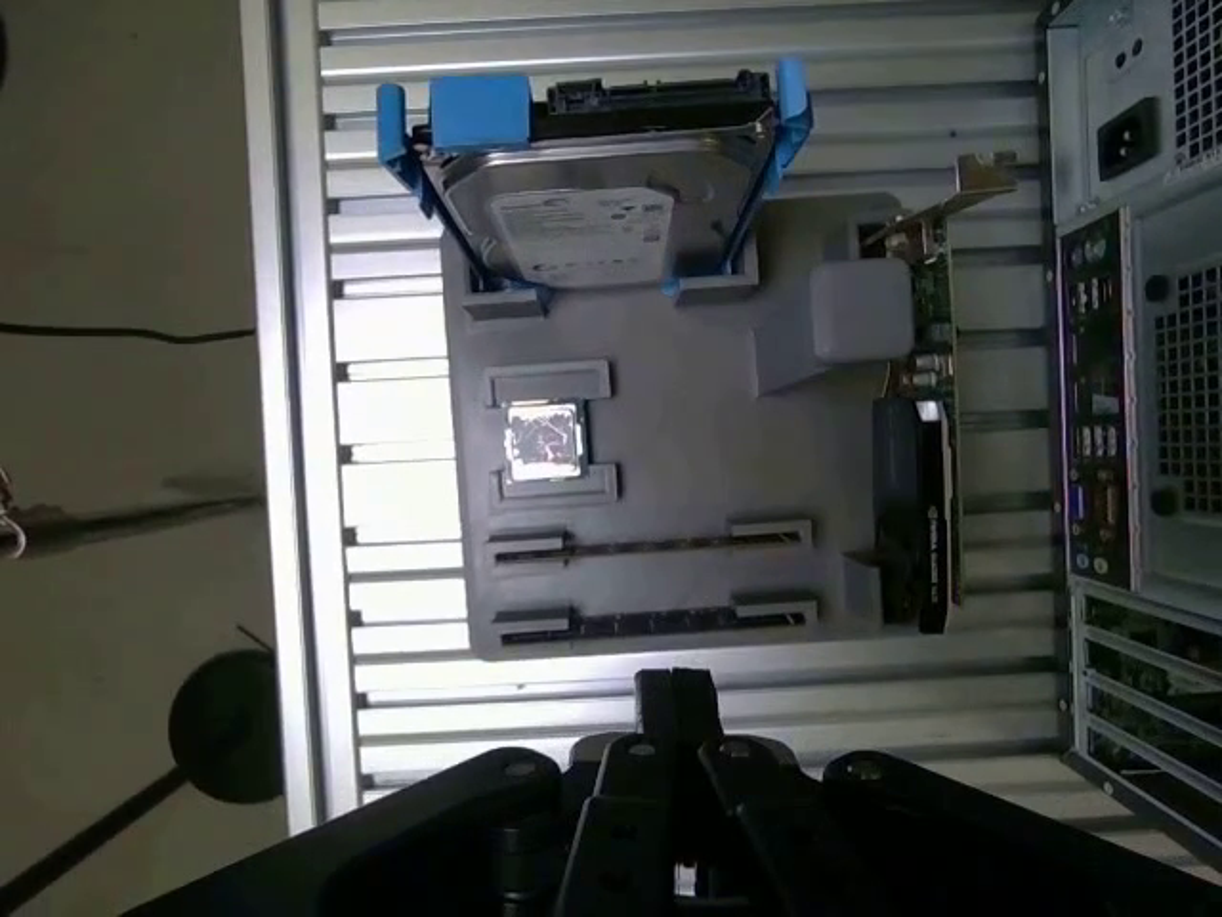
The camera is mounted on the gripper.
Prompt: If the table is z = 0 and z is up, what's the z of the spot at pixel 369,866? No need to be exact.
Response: 11 in.

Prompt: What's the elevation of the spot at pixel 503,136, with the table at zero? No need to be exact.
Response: 6 in.

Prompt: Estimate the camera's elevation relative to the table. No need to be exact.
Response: 14 in.

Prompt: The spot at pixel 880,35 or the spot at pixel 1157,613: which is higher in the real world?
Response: The spot at pixel 1157,613.

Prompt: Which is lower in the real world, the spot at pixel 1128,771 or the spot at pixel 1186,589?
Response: The spot at pixel 1128,771.

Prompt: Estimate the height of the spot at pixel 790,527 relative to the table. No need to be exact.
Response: 1 in.

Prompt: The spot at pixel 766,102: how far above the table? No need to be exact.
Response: 6 in.

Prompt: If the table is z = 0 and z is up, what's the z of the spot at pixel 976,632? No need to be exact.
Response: 0 in.

